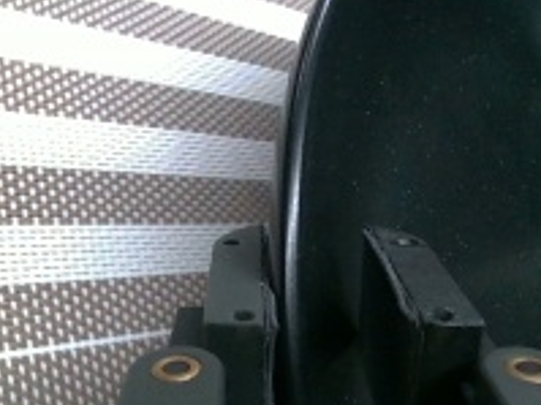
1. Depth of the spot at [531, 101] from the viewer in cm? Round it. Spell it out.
Twenty centimetres.
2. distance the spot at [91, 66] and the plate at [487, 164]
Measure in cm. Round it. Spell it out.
Thirteen centimetres.
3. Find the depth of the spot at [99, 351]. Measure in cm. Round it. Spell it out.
Eleven centimetres.
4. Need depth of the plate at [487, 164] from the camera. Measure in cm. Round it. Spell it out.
Nineteen centimetres.
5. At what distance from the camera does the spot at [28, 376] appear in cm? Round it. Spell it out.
Ten centimetres.
